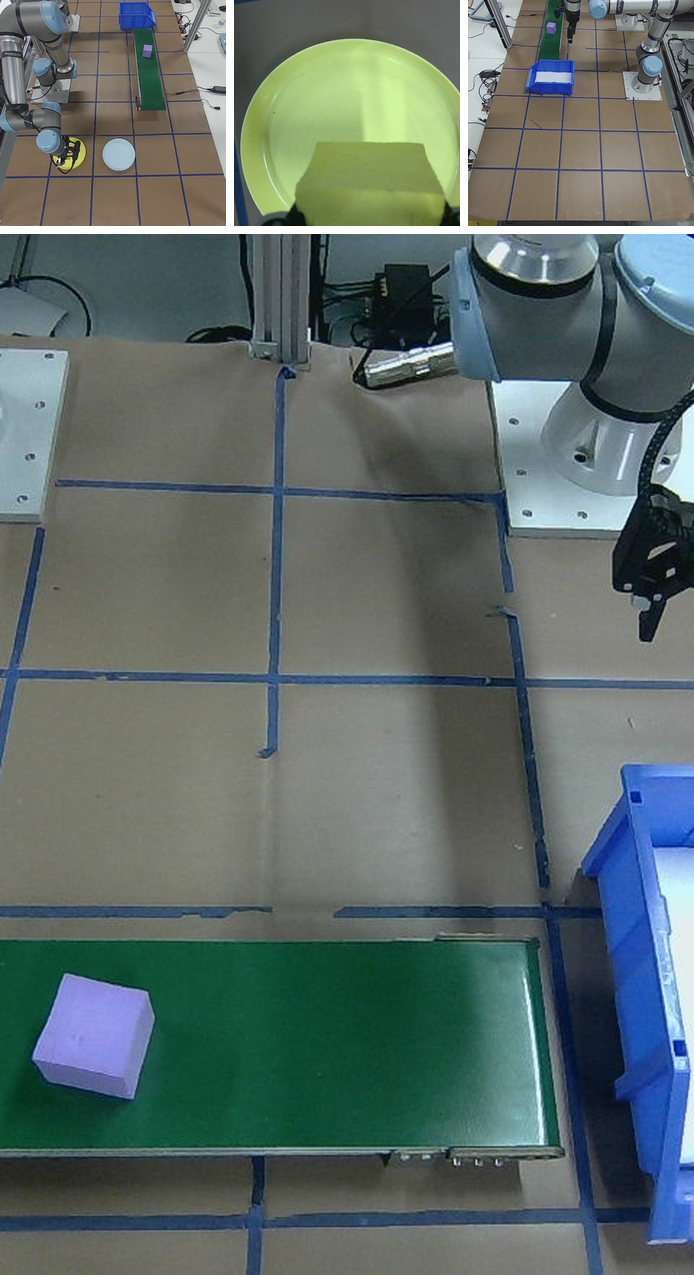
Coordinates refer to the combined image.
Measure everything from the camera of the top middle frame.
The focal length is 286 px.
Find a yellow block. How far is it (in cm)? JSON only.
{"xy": [369, 184], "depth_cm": 12.6}
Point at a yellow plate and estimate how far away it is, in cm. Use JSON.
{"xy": [363, 96], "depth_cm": 24.0}
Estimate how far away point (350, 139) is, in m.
0.248
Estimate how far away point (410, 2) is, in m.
0.226
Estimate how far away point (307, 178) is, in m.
0.131
